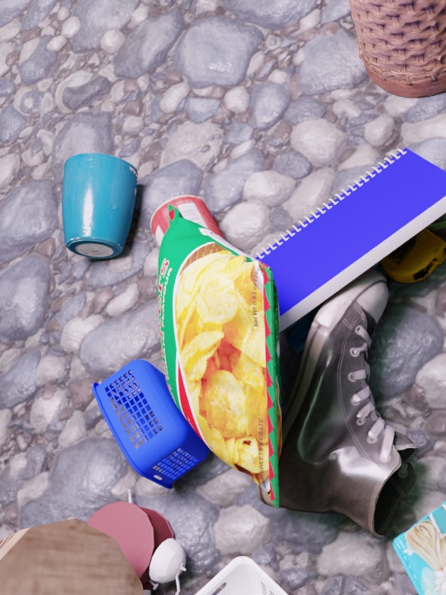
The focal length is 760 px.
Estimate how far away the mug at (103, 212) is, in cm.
89.7
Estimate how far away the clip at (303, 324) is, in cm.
73.8
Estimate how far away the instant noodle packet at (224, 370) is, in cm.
66.4
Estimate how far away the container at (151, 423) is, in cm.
74.3
